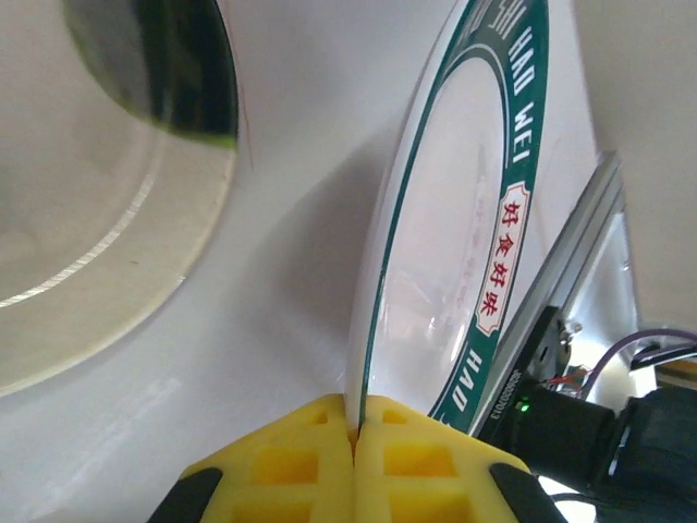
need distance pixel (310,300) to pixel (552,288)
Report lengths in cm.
Roughly 27.0 cm
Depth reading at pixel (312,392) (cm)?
Roughly 19.2 cm
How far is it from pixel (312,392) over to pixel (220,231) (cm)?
Roughly 8.5 cm
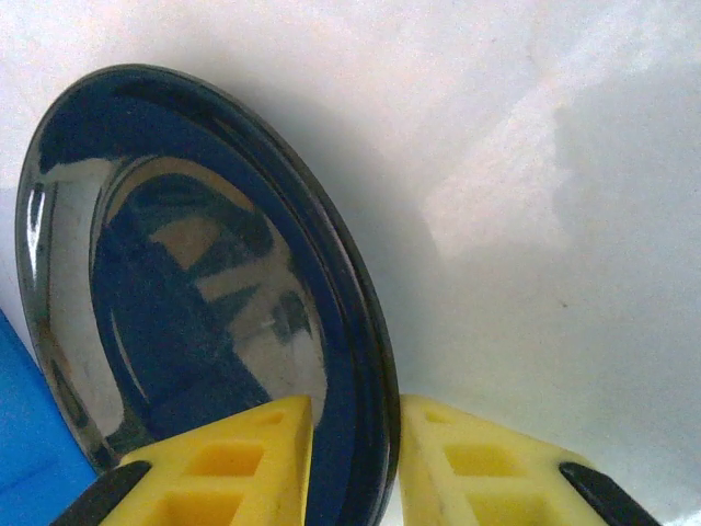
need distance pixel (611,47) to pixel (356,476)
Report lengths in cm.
Roughly 9.7 cm
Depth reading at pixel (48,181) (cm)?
Roughly 14.3 cm
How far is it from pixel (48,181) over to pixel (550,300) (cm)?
Roughly 15.6 cm
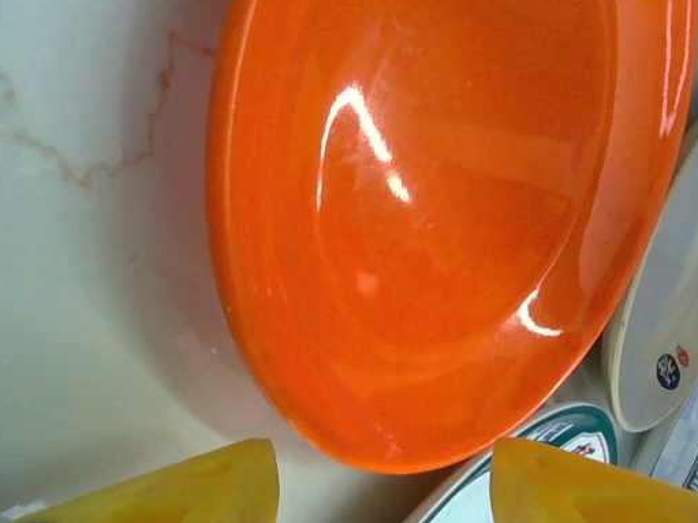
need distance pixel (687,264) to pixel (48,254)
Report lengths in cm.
Roughly 26.4 cm
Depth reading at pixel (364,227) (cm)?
Roughly 10.9 cm
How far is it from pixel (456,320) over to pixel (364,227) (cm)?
Roughly 4.4 cm
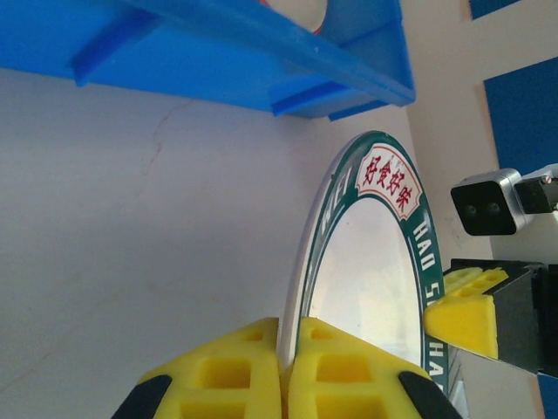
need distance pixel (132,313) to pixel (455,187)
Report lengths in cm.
Roughly 22.9 cm
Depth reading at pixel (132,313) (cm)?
Roughly 17.0 cm
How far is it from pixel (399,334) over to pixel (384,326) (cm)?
Roughly 1.6 cm
